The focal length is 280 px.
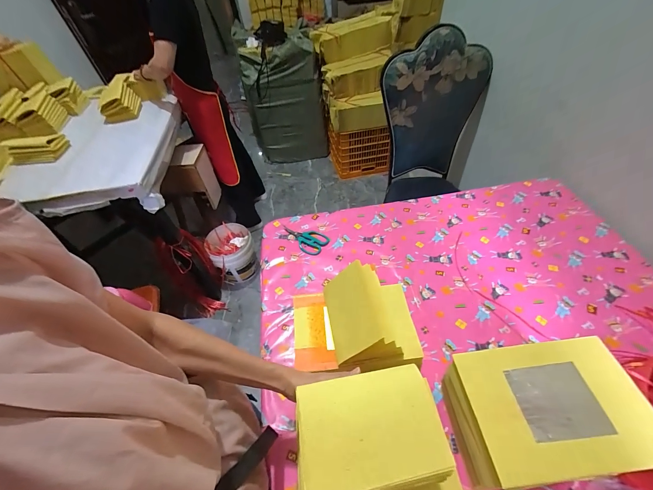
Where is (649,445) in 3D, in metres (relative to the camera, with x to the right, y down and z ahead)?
(0.407, 0.253, 0.351)

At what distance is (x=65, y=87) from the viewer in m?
1.37

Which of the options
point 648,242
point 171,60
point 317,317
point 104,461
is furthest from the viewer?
point 648,242

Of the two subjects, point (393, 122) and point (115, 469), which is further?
point (393, 122)

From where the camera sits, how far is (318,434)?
1.033 ft

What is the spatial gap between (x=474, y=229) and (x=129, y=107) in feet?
4.96

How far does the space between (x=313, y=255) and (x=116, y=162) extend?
121.9 cm

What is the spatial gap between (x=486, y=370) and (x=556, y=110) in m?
1.43

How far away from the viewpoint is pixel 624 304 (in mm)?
631

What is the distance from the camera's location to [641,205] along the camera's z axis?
4.771 ft

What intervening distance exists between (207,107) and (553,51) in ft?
5.05

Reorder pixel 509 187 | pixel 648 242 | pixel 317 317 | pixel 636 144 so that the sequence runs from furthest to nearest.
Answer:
pixel 648 242 → pixel 636 144 → pixel 509 187 → pixel 317 317

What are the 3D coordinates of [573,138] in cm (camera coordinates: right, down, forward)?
(121.4, -52.3, 136.5)

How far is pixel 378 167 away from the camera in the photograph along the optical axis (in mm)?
2013

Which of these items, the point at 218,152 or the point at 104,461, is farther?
the point at 218,152

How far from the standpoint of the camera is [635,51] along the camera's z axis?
3.500 ft

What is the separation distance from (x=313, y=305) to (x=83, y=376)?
1.324 ft

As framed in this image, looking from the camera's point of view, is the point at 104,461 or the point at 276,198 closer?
the point at 104,461

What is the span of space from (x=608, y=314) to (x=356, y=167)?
1600 millimetres

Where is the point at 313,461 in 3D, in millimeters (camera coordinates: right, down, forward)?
(-14, 234, 301)

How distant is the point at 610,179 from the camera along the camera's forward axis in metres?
1.47

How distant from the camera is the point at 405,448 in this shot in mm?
310

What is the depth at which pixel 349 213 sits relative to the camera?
88.4 cm
